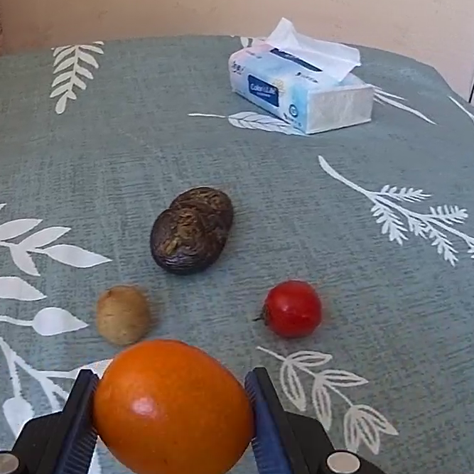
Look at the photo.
[request] Assuming the orange near (170, 413) and the tomato near (293, 308) were identical in real size, which would cover fewer pixels, the orange near (170, 413) or the tomato near (293, 308)?
[reply] the tomato
[request] Which wording, farther from or closer to, turns 'the orange near (170, 413) is ___ the lens than the small tan fruit near (124, 308)' into a correct statement?
[reply] closer to
[request] Suppose the frame gets spun around a half turn. Would the dark wrinkled fruit near (186, 244) then be to the right or left of the tomato near (293, 308)?
[reply] right
[request] Seen from the camera, does reaching the dark wrinkled fruit near (186, 244) from its left put the hand between the tomato near (293, 308) and the dark wrinkled fruit near (186, 244)?
[reply] no
[request] If the robot turns its camera a little to the left, does the small tan fruit near (124, 308) move toward the middle of the view?
[reply] yes
[request] Cutting away the image from the top down, is the orange near (170, 413) gone before the small tan fruit near (124, 308)?
[reply] no
